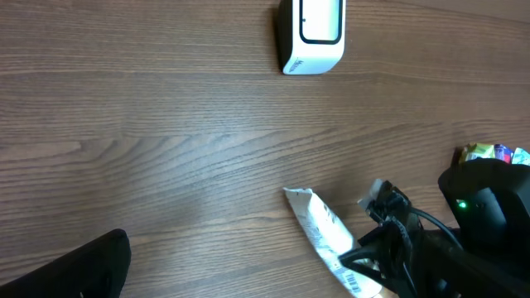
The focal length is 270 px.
Measured along the approach axis, the fingertips are short of the white Pantene tube by 207 mm.
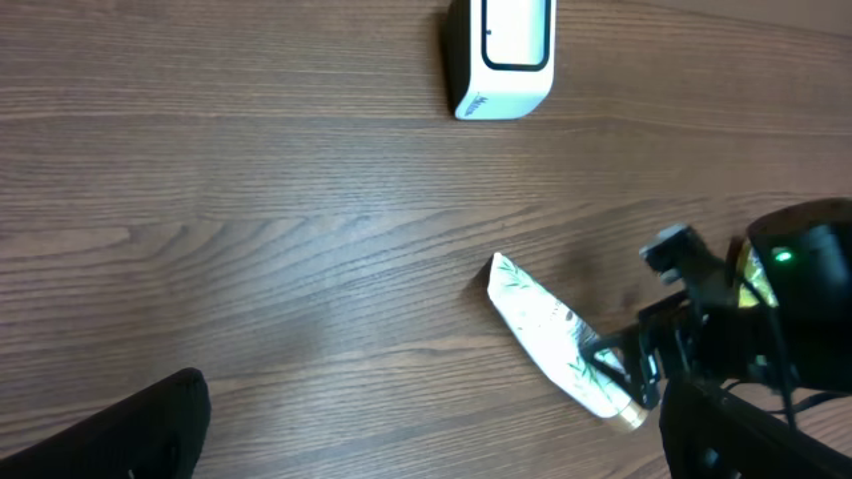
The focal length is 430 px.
Measured along the approach axis, the fingertips are short of the white Pantene tube by 248 mm.
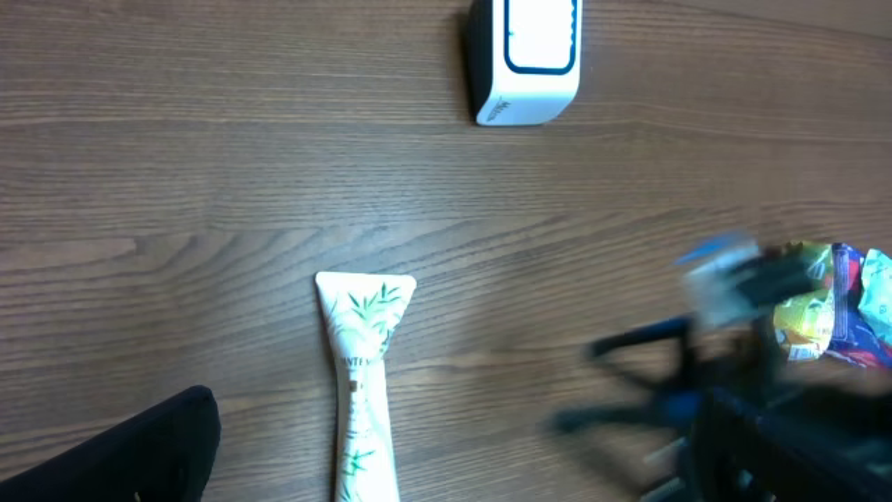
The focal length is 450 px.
Measured along the approach axis, the fingertips are short of the white Pantene tube by 244 mm.
